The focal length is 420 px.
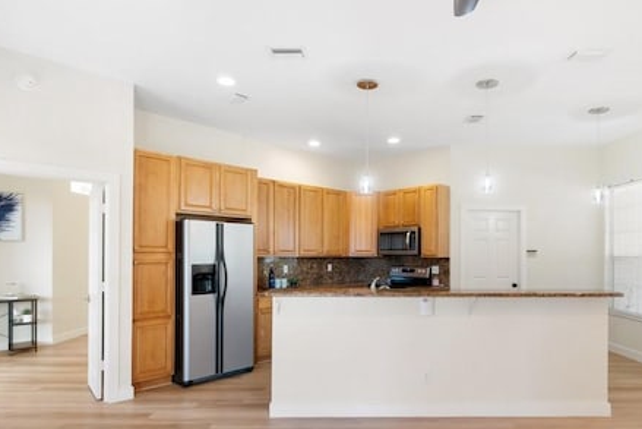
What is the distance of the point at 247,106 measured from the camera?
459 cm

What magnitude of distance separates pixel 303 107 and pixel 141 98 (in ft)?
5.23

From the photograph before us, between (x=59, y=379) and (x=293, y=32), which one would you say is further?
(x=59, y=379)

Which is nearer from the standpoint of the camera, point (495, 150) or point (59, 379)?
point (59, 379)

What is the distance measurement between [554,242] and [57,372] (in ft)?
21.1

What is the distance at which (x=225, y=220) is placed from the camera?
500cm

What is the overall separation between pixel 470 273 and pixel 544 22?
3645mm

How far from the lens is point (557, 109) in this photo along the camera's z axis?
4420 mm

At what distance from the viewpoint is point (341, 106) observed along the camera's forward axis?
4548mm

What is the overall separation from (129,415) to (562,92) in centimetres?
482

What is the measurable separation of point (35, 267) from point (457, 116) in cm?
629

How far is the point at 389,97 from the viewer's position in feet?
14.0

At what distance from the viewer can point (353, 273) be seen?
267 inches

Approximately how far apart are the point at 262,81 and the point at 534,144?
3.92 m

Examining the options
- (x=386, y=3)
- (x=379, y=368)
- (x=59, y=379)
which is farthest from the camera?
(x=59, y=379)

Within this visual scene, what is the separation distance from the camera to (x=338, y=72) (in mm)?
3712

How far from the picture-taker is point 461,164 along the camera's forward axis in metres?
5.92

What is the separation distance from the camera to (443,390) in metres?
3.40

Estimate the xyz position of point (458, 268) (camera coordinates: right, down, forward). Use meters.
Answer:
(1.94, 0.76, 5.74)

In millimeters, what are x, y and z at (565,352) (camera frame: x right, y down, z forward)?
(2089, 1172, 3361)

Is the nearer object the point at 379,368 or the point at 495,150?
the point at 379,368

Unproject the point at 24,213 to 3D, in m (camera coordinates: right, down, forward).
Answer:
(-4.28, 0.01, 6.60)

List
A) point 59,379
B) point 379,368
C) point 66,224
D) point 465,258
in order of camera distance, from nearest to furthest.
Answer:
point 379,368 < point 59,379 < point 465,258 < point 66,224
